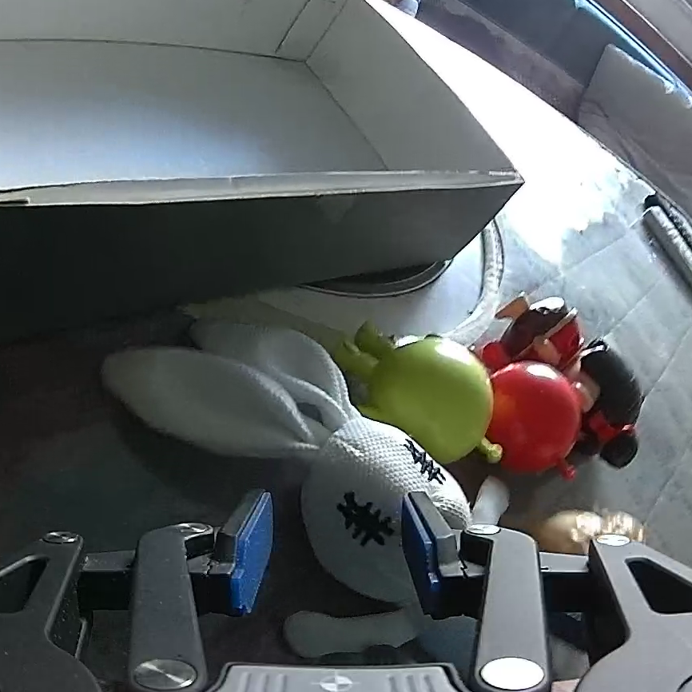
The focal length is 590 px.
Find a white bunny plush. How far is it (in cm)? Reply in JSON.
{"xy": [256, 391], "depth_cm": 17.1}
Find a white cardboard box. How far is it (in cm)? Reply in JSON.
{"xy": [124, 125], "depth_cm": 25.3}
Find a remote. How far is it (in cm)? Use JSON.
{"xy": [683, 258], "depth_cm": 57.3}
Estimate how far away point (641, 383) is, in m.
0.388
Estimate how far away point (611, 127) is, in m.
1.726
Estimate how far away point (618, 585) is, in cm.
7.6
